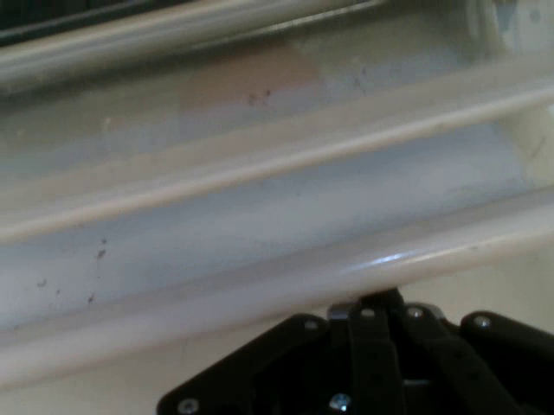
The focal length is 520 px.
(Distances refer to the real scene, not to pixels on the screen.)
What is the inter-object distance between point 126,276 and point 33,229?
156mm

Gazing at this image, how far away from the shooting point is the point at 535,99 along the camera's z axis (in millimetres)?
156

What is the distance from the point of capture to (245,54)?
0.397 meters

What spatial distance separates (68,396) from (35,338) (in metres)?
0.108

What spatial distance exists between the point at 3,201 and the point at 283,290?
90mm

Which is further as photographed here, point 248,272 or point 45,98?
point 45,98

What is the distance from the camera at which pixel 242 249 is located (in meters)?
0.301

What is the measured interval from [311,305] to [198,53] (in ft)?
0.885

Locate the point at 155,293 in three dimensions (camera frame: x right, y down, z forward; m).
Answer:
(-0.042, 0.030, 0.181)

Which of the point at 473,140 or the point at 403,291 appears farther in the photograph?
the point at 473,140

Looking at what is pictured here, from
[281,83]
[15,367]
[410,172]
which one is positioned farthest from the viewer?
[281,83]

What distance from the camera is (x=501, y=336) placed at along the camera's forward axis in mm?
129

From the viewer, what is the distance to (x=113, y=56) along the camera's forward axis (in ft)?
1.179

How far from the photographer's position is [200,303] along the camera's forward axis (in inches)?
6.81

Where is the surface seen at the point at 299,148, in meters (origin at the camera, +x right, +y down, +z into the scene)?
(0.006, -0.017, 0.150)

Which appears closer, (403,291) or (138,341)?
(138,341)

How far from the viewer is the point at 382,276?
17.4cm

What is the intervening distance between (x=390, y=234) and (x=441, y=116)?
0.150 ft

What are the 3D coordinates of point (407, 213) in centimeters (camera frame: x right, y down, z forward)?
(7.4, 0.4, 30.1)

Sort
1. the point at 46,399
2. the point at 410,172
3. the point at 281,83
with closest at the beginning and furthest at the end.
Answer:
the point at 46,399
the point at 410,172
the point at 281,83

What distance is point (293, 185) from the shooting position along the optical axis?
1.057ft

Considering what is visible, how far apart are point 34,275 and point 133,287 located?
63 millimetres

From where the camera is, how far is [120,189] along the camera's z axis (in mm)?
152
